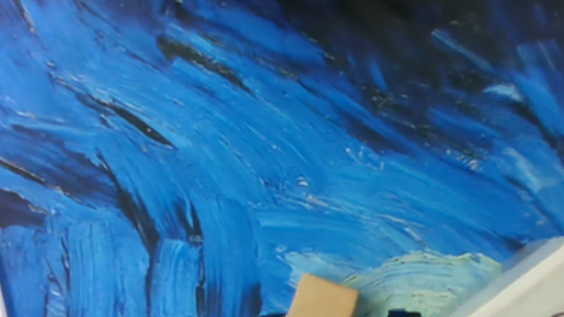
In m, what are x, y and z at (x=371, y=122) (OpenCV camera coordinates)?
(0.050, -0.020, 0.357)

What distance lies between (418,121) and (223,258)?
13.1 cm

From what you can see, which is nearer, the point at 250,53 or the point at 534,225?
the point at 534,225

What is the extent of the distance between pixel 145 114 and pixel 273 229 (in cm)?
9.7

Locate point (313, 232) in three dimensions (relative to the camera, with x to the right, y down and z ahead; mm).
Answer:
(17, 40, 351)

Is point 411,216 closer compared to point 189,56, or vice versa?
point 411,216

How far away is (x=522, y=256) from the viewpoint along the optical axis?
0.33 metres

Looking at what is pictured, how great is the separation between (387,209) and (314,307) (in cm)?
6.9

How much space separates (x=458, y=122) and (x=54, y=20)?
238 mm

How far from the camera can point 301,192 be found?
35.5 cm

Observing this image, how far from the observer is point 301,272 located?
0.35 m

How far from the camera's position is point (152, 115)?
0.37 m

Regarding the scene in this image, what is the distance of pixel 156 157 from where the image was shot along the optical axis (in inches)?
14.42

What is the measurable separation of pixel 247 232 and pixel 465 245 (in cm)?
11.9

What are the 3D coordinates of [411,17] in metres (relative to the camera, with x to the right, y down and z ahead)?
(0.074, -0.081, 0.363)

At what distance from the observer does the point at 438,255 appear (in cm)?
34.2

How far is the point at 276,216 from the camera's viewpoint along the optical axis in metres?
0.35

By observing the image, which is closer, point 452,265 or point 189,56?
point 452,265

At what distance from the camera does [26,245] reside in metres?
0.37

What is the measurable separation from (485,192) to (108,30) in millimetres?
233

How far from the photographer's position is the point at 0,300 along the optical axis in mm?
362
